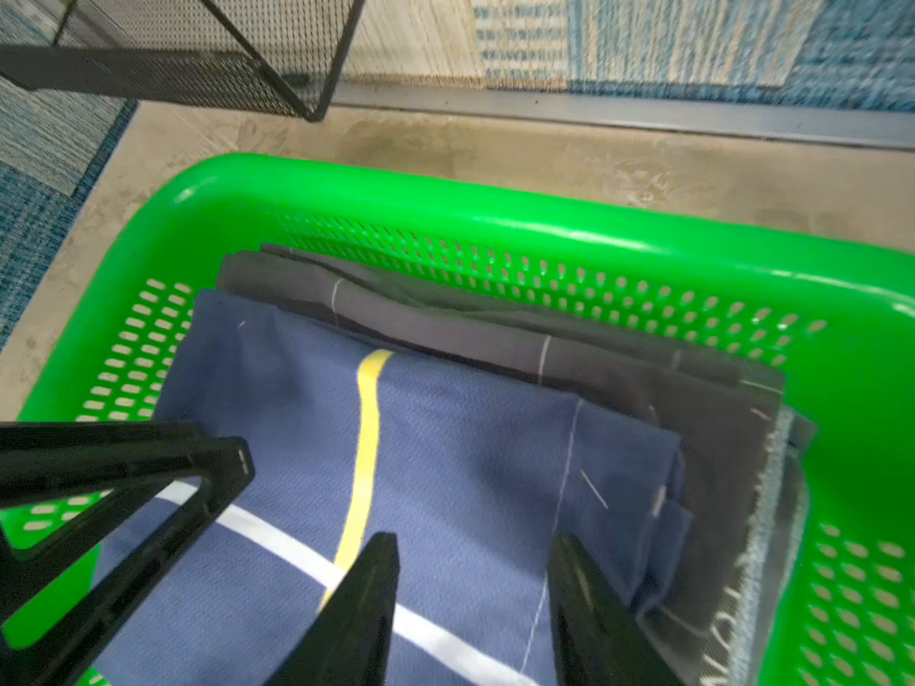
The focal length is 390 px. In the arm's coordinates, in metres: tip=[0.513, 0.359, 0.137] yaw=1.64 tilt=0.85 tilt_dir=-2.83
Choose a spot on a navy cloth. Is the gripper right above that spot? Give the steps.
Navy cloth: at (496, 455)
Going straight down, the gripper lands at: (504, 543)
Gap right in the picture ≈ -0.001 m
Gap up in the picture ≈ 0.025 m
Picture right, in the arm's axes = (cos(yaw), sin(yaw)) = (cos(1.64), sin(1.64)) = (-0.069, 0.998)
Picture up, in the arm's axes = (-sin(yaw), cos(yaw)) = (-0.998, -0.069)
Move = gap right × picture right + gap up × picture up = -0.001 × (-0.069, 0.998) + 0.025 × (-0.998, -0.069) = (-0.025, -0.003) m
New position = tip + move = (0.513, 0.359) + (-0.025, -0.003) = (0.488, 0.356) m
Length of the move = √((-0.025)² + (-0.003)²) = 0.025 m
Lined up (within 0.02 m)? 0.025 ≥ 0.02, so no
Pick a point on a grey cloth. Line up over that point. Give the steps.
Grey cloth: at (721, 418)
Going straight down, the gripper lands at: (504, 543)
Gap right in the picture ≈ 0.066 m
Gap up in the picture ≈ 0.033 m
Picture right, in the arm's axes = (cos(yaw), sin(yaw)) = (cos(1.64), sin(1.64)) = (-0.069, 0.998)
Picture up, in the arm's axes = (-sin(yaw), cos(yaw)) = (-0.998, -0.069)
Move = gap right × picture right + gap up × picture up = 0.066 × (-0.069, 0.998) + 0.033 × (-0.998, -0.069) = (-0.037, 0.064) m
New position = tip + move = (0.513, 0.359) + (-0.037, 0.064) = (0.476, 0.423) m
Length of the move = √((-0.037)² + 0.064²) = 0.074 m
Lined up to begin with (within 0.02 m)? 0.074 ≥ 0.02, so no
